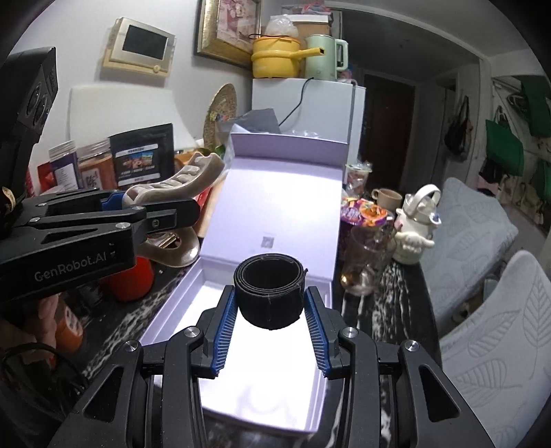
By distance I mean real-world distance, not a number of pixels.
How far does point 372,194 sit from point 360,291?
464 millimetres

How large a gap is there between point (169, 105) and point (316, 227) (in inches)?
21.68

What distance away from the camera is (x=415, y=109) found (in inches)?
94.65

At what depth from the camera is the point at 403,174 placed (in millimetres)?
3058

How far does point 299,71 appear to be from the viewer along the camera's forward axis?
0.753 meters

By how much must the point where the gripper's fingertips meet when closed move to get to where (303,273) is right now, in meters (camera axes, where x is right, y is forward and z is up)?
(0.017, -0.016, 0.016)

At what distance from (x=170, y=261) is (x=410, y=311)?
40.4 cm

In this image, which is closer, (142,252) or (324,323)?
(324,323)

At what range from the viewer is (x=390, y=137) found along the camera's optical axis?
289.8 centimetres

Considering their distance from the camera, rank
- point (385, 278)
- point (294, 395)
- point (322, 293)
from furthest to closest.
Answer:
point (385, 278) → point (322, 293) → point (294, 395)

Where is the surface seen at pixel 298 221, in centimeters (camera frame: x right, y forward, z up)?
(4.5, 35.0, 2.3)

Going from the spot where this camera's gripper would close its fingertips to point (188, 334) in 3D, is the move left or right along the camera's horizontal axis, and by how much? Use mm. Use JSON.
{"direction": "left", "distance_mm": 34}

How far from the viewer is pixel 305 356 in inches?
10.22

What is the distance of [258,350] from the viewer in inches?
10.50

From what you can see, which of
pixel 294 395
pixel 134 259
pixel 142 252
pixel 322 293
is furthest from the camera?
pixel 322 293

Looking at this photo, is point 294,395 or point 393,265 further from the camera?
point 393,265

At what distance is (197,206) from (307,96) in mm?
874

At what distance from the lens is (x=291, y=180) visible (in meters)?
0.383

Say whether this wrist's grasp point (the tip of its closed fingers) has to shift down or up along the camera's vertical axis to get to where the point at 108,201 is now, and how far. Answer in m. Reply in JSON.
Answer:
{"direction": "up", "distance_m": 0.061}

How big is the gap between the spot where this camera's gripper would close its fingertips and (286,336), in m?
0.195

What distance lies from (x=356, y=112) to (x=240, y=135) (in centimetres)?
64.4

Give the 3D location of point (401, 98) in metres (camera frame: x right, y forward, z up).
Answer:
(2.135, 2.444, 2.235)

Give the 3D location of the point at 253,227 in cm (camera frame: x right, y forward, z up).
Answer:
(-2.9, 35.4, 1.2)

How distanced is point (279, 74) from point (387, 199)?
0.686 metres

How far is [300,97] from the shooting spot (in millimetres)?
772

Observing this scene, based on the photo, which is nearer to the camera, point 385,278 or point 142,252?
point 142,252

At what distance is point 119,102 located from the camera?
1.135 ft
